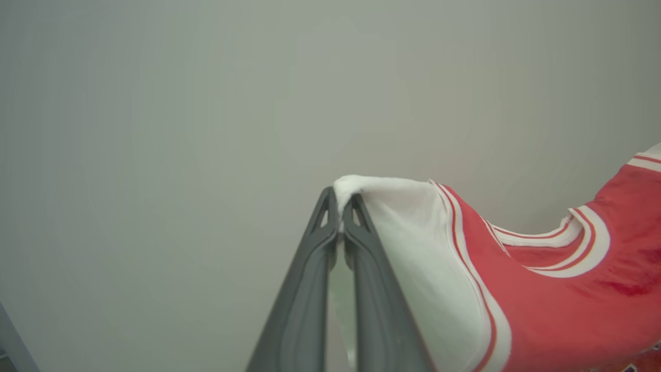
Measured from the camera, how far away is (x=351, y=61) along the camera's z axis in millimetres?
323

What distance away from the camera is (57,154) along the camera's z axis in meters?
0.283

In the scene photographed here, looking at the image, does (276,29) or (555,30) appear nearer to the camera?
(276,29)

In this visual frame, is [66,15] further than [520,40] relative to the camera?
No

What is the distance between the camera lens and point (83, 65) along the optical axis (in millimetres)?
279

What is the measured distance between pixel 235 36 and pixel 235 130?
0.113 meters

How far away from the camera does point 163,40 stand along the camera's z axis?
28.9 cm

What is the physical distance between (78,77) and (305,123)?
0.271 meters

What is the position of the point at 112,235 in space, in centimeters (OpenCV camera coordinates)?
(-27.7, 7.4, 30.9)

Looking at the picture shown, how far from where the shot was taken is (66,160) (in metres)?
0.285

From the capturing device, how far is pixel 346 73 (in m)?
0.324

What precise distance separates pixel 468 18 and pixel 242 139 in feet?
1.114

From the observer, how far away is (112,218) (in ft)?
1.006

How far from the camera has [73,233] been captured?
302mm

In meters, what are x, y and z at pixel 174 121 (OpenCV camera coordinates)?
(-0.191, -0.069, 0.304)

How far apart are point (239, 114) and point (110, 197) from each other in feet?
0.621
